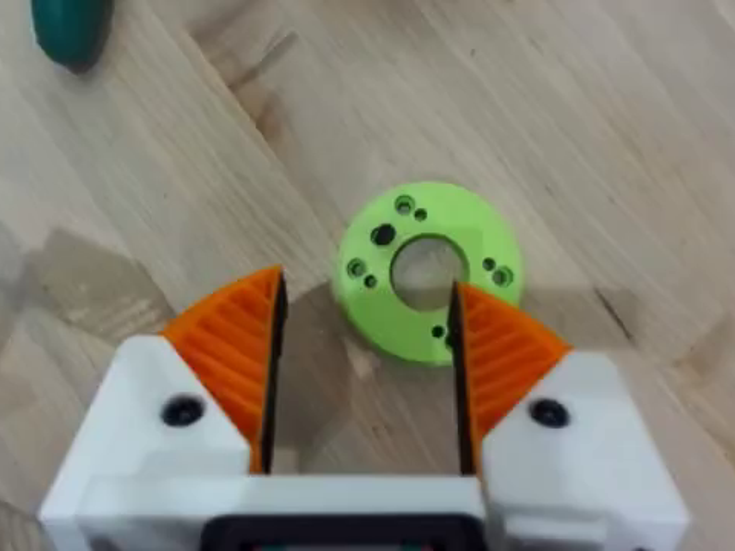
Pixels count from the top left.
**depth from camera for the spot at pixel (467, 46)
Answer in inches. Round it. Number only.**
12

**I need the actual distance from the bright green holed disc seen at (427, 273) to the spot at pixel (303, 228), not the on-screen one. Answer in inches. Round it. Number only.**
3

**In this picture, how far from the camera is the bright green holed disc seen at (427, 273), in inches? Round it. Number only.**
11

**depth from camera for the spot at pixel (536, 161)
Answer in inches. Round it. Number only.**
12

